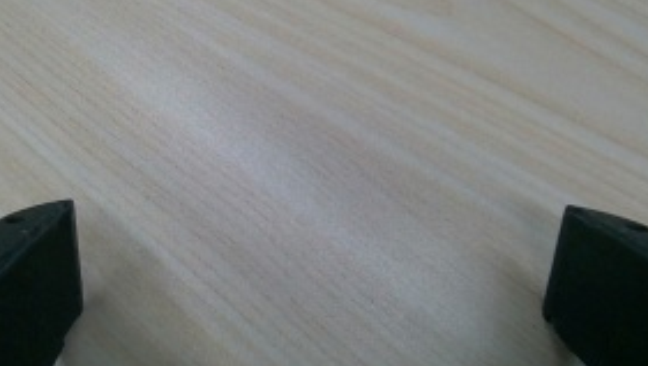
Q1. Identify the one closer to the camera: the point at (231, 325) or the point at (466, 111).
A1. The point at (231, 325).

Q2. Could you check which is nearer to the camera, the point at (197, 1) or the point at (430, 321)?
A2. The point at (430, 321).

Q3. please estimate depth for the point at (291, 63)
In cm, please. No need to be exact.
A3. 13 centimeters.

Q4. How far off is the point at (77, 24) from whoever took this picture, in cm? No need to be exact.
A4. 13 centimeters.

